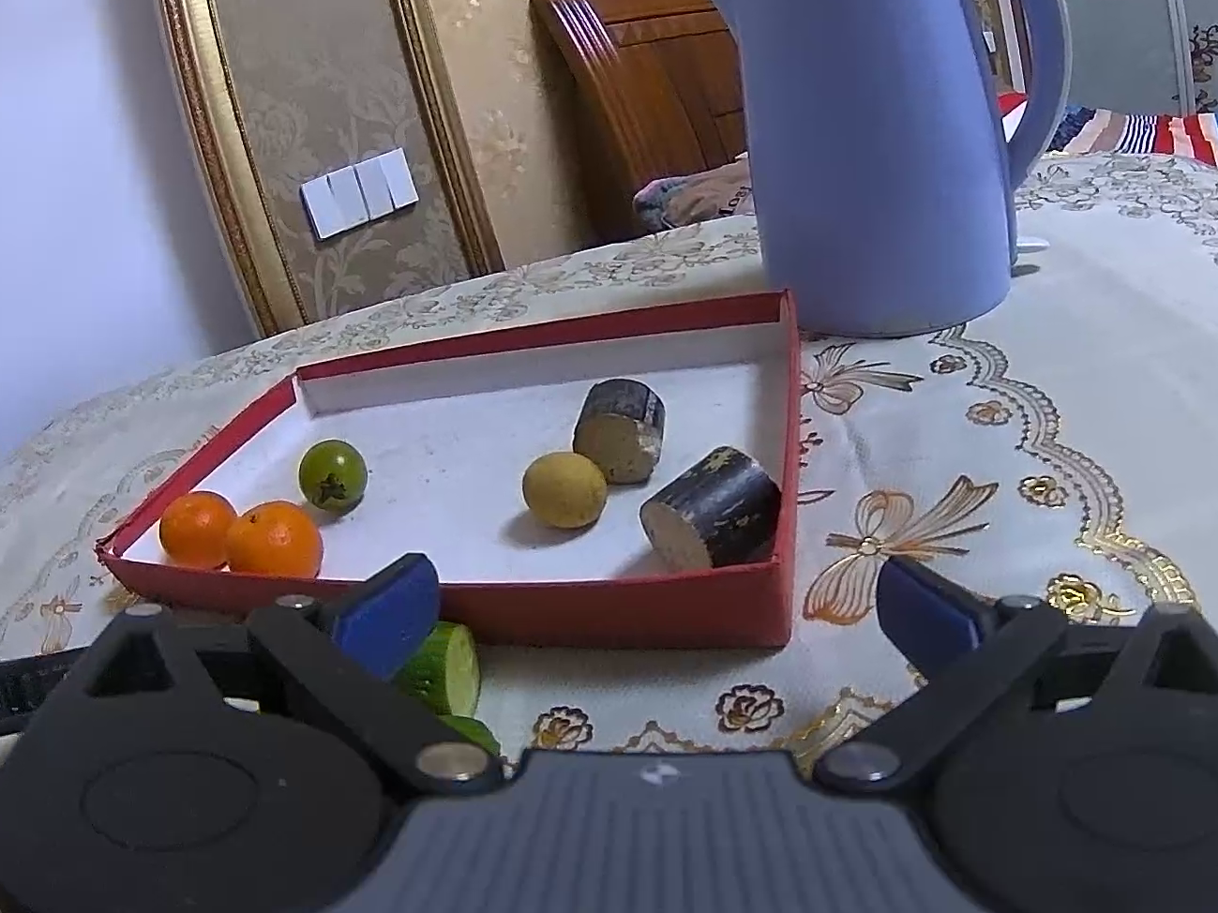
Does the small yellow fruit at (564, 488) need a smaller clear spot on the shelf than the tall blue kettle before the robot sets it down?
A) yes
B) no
A
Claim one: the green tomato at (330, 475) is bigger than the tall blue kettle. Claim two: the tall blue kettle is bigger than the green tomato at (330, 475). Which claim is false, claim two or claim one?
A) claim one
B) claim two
A
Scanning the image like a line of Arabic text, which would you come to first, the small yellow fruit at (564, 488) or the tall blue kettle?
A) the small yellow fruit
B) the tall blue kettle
B
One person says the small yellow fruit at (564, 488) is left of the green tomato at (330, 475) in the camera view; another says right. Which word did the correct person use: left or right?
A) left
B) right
B
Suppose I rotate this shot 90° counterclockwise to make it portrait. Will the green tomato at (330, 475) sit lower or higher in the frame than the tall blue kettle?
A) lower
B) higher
A
